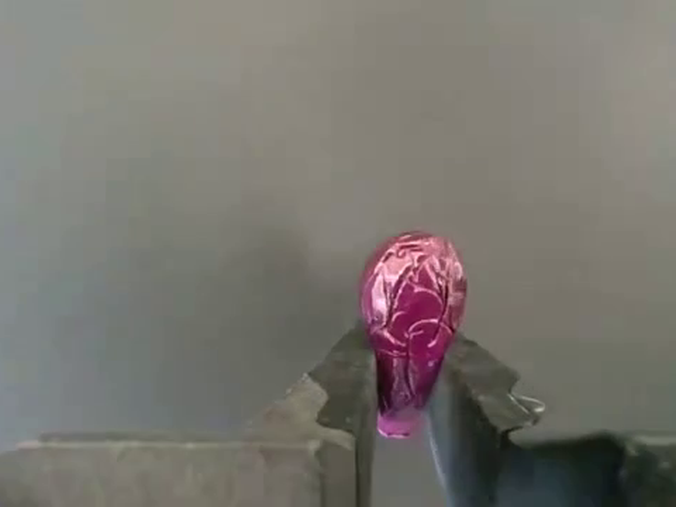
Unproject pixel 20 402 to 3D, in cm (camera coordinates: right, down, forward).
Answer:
(-8.4, 3.9, 12.3)

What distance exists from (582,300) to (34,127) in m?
0.19

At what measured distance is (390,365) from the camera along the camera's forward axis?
0.298ft

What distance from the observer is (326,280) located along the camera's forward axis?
0.476 feet

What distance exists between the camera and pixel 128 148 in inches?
5.01

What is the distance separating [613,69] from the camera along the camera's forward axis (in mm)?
174

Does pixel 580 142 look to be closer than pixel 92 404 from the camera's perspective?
No

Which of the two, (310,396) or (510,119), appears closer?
(310,396)

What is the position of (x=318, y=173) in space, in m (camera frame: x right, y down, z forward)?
(-0.006, -0.025, 0.143)

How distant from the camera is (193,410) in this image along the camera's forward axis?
0.446 feet

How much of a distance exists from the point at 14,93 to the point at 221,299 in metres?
0.07

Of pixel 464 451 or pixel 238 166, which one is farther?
pixel 238 166

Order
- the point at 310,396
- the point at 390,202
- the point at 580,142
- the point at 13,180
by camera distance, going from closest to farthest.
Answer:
the point at 310,396, the point at 13,180, the point at 390,202, the point at 580,142

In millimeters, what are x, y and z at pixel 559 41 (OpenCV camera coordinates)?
(83, -79, 166)

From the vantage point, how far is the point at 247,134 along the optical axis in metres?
0.14

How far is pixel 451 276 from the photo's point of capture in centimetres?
9.0

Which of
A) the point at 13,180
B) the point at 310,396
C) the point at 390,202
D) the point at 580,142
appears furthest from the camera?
the point at 580,142

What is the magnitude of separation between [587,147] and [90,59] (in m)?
0.17

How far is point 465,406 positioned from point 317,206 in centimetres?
8.5

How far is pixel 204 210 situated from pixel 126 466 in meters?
0.10

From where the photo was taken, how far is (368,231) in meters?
0.15

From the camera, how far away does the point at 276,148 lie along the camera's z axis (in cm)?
13.9

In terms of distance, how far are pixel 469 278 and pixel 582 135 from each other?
7.3 centimetres
